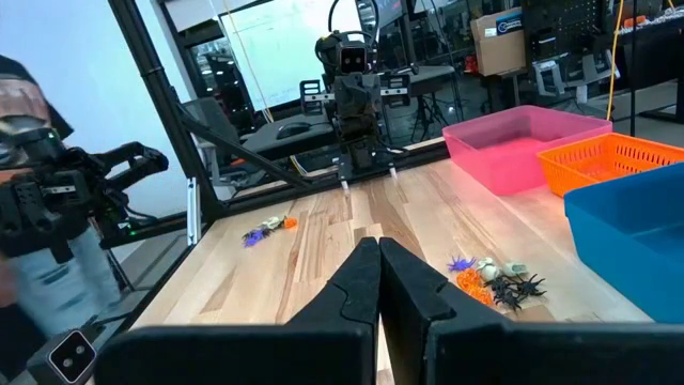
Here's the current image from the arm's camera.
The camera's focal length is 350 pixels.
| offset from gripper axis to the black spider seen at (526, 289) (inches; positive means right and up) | 6, -6 |
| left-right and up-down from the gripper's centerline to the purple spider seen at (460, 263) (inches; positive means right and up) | 5, -6 |
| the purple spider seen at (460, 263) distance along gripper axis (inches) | 10 |
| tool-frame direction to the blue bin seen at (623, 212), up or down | down |
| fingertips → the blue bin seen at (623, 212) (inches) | 14 |
